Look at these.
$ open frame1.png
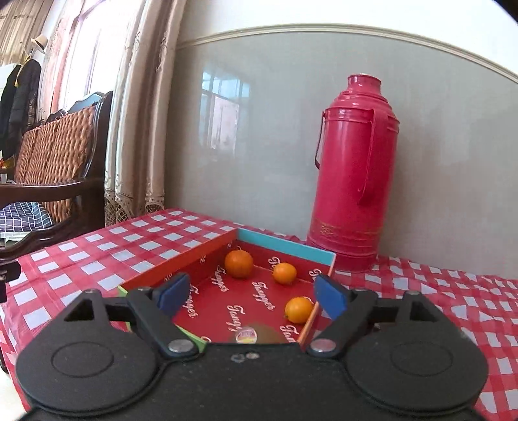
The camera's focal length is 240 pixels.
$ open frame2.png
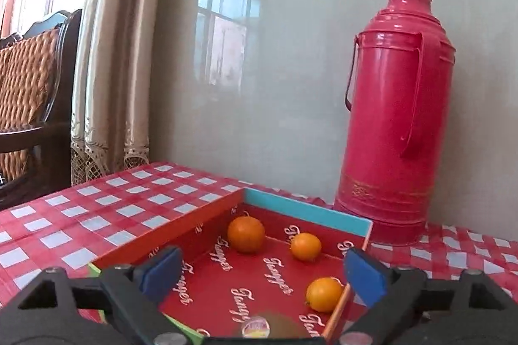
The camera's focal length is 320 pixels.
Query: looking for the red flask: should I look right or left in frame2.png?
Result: right
